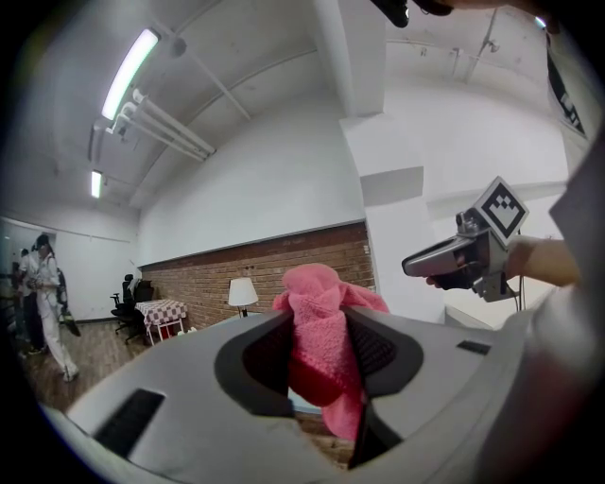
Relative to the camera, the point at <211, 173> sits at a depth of 1.52 meters.
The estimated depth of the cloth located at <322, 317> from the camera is 0.10 meters.
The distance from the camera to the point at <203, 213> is 1.45 meters.
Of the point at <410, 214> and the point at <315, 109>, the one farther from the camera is the point at <315, 109>.
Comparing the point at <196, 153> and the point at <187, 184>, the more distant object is the point at <187, 184>.
